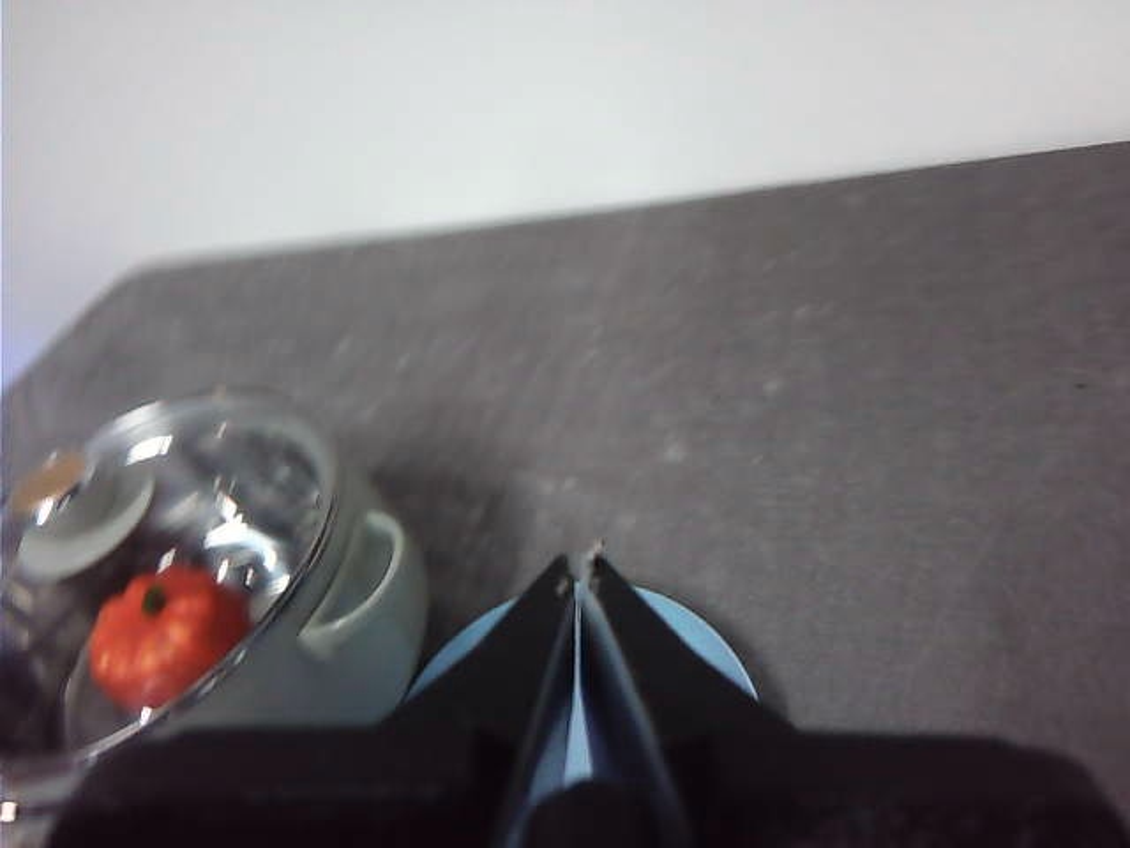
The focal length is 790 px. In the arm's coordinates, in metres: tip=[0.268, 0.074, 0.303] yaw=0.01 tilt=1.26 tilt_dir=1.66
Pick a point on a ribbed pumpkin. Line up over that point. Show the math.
Ribbed pumpkin: pixel (165, 633)
Where the gripper would land: below the image
Error right in the image ≈ -0.258 m
Error up in the image ≈ 0.157 m
Image right, in the arm's axes = (cos(yaw), sin(yaw)) = (cos(0.01), sin(0.01)) = (1.000, 0.010)
Image up, in the arm's axes = (-sin(yaw), cos(yaw)) = (-0.010, 1.000)
Move = error right * image right + error up * image up = -0.258 * (1.000, 0.010) + 0.157 * (-0.010, 1.000) = (-0.260, 0.154) m
Goal = tip + move = (0.268, 0.074) + (-0.260, 0.154) = (0.008, 0.228) m
Length of the move = sqrt((-0.260)^2 + 0.154^2) = 0.302 m
Already lined up (within 0.02 m)? 0.302 >= 0.02, so no
